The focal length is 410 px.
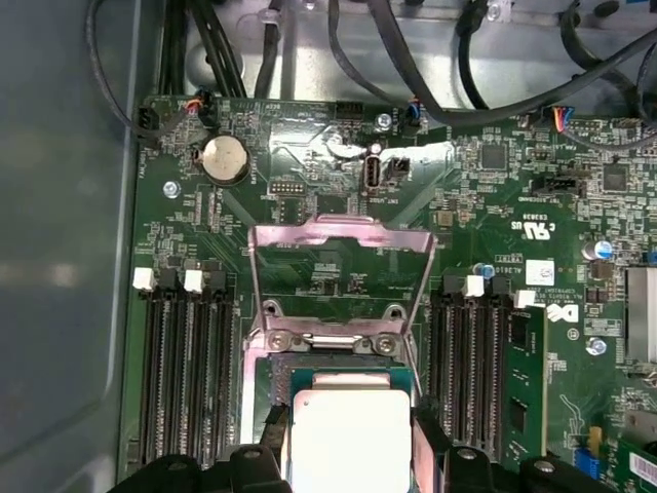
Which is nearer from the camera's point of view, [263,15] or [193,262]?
[193,262]

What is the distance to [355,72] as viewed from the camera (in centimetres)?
14.2

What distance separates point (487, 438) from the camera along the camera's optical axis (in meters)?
0.179

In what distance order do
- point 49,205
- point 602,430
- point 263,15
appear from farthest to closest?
point 263,15 → point 602,430 → point 49,205

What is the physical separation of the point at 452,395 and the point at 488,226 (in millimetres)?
79

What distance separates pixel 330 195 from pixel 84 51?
109mm

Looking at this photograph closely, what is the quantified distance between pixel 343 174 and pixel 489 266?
7.7 cm

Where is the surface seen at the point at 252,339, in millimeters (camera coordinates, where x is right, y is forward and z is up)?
(-33, 179, -38)

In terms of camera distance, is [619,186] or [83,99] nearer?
[83,99]

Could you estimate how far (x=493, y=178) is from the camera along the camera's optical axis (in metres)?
0.190

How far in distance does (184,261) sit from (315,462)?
0.101 meters

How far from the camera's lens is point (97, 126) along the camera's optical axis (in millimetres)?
156

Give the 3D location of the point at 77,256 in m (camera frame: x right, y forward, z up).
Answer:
(-0.091, 0.147, -0.002)

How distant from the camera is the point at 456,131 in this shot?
0.626 ft

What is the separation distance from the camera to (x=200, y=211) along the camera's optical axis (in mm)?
185

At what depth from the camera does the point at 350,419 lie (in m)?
0.146

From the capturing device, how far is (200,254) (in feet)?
0.603

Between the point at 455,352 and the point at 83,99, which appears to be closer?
the point at 83,99

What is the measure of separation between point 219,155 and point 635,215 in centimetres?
19.6

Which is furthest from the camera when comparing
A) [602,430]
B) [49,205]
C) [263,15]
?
[263,15]

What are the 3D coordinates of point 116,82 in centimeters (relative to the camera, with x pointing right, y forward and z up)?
(-8.8, 16.9, 7.1)

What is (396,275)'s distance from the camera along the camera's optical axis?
18.6cm

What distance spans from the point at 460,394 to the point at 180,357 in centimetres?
12.5
